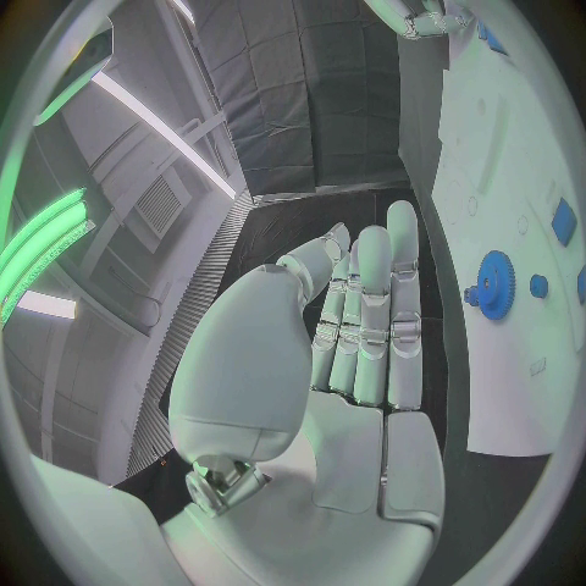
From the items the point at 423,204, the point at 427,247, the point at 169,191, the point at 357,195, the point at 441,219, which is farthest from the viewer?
the point at 169,191

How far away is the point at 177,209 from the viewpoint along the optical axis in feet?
5.704

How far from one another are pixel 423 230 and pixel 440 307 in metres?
0.438

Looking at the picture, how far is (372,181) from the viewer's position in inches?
42.82

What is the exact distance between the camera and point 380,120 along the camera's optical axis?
0.733 meters

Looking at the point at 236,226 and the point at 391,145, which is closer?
the point at 391,145

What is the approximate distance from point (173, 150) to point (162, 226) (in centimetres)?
89.5

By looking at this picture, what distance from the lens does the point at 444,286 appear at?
234 millimetres

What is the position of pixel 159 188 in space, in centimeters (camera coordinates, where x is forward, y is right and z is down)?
(141.1, -159.1, -98.6)

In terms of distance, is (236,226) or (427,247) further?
(236,226)

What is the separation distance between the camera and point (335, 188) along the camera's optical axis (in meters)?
1.226

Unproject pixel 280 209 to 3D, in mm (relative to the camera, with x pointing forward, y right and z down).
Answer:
(1374, -134, -588)

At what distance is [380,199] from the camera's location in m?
1.063

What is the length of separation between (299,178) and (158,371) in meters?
1.741

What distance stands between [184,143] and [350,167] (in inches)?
57.70

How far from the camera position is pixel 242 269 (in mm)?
1184

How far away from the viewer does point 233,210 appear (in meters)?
1.787

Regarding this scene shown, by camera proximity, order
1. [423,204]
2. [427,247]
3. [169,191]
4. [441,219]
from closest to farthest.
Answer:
[441,219] < [423,204] < [427,247] < [169,191]

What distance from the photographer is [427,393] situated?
0.545m

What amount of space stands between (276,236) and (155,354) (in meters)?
1.414

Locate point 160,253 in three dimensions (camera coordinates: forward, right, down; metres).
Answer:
(1.659, -1.689, -0.407)

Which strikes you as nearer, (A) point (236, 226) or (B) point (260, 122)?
(B) point (260, 122)

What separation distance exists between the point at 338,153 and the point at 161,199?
1970mm
